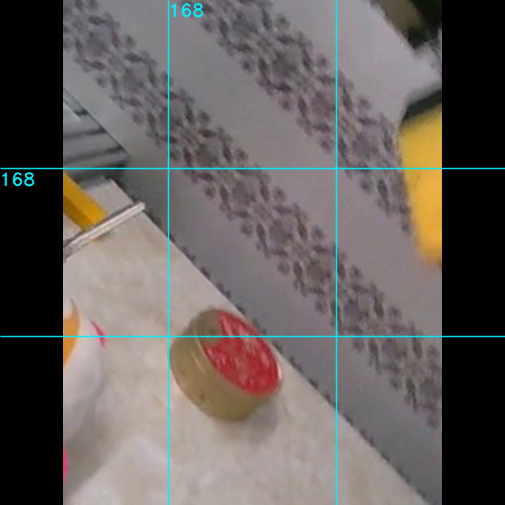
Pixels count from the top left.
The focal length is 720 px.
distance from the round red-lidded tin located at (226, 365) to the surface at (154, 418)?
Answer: approx. 7.8 centimetres
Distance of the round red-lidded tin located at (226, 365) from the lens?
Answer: approx. 60.3 centimetres
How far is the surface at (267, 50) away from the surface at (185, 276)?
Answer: approx. 24.7 centimetres
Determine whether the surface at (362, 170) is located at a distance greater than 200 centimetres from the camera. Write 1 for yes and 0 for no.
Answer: 0
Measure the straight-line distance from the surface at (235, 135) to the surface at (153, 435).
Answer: approx. 36.1 centimetres
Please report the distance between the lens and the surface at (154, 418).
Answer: approx. 56.0 centimetres
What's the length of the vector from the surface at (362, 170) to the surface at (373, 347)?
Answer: approx. 19.6 centimetres
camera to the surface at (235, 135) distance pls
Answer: approx. 78.4 centimetres
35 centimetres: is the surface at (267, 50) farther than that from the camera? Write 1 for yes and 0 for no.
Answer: 1
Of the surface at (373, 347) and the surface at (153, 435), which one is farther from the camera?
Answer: the surface at (373, 347)
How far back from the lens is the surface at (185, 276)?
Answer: approx. 73.8 centimetres
